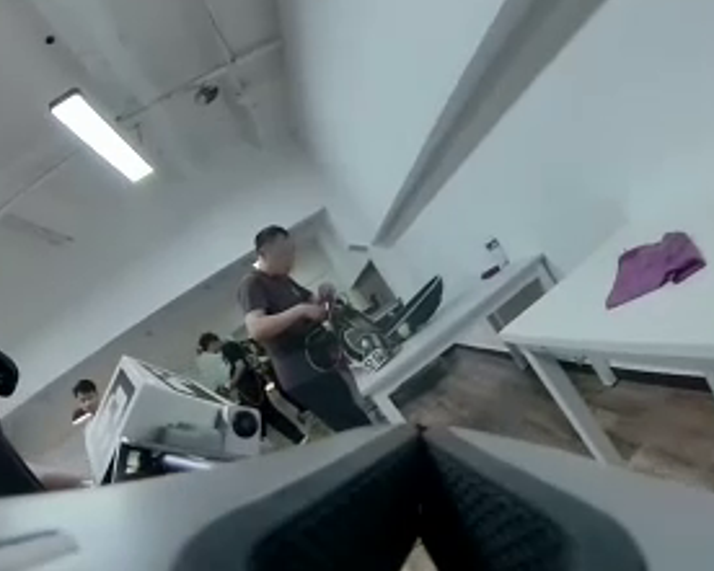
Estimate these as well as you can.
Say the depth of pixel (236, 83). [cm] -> ~287.7 cm
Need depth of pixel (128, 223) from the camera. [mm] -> ~3950 mm
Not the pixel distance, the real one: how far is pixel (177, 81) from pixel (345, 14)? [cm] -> ~179.1 cm
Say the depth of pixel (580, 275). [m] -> ~0.915 m
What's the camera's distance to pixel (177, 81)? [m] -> ~2.717 m
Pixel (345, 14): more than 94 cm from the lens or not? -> yes
